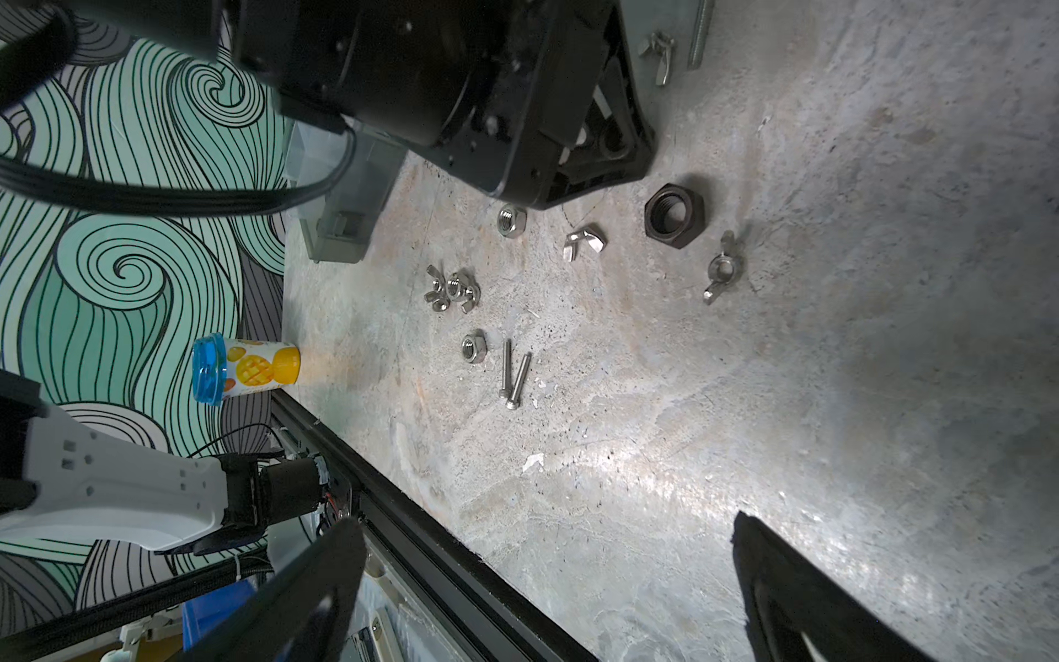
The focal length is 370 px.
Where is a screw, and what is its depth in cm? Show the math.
Position in the image: (524, 368)
Edges: (510, 409), (531, 357)
Span in pixels = √((531 − 510)² + (409 − 357)²) = 56 px
True span ≈ 3.5 cm
Distance from the camera = focal length × true span / span in pixels = 370 × 3.5 / 56 = 23.1 cm
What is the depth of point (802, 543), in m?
0.141
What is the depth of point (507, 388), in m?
0.249
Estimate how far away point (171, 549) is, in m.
0.356
